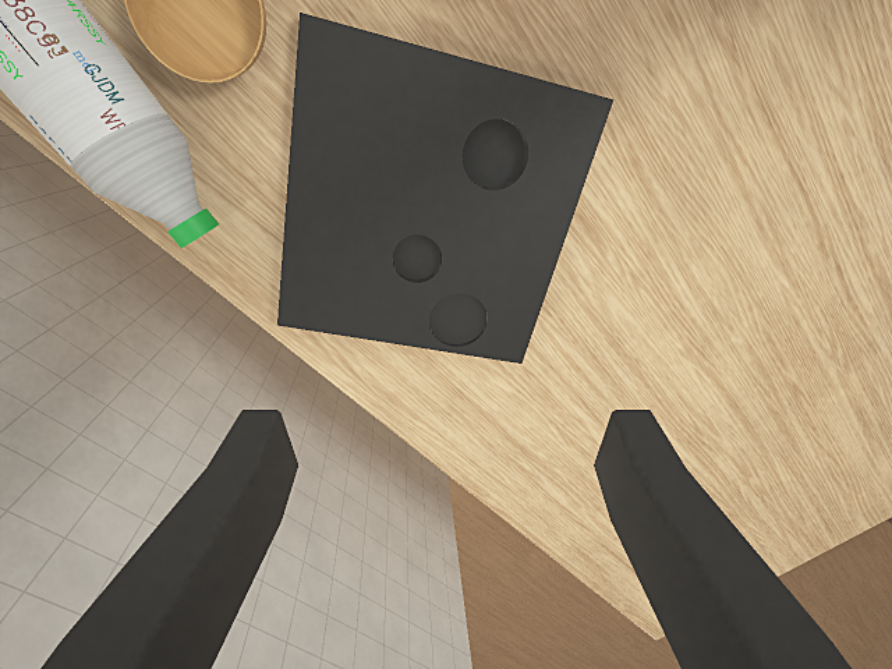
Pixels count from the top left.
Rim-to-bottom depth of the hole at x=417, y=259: 8 mm
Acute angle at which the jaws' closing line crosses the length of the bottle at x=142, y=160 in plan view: 62°
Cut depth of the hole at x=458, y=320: 4 mm
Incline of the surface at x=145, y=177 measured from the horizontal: 35°
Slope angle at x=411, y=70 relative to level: 0°
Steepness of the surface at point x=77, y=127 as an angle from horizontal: 1°
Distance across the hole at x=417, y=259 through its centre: 39 mm
